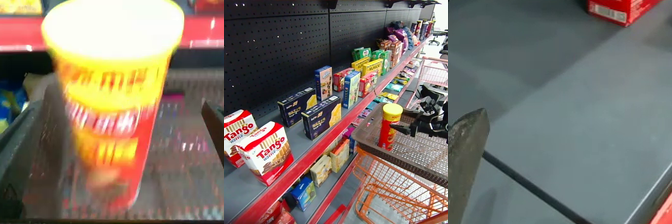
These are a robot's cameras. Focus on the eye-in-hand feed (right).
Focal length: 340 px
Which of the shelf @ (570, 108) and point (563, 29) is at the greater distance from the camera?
Point (563, 29)

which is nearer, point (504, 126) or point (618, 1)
Point (504, 126)

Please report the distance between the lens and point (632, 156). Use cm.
20.8 cm

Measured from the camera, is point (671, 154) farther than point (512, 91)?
No

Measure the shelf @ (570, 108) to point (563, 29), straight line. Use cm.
11.1 cm

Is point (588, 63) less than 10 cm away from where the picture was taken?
No

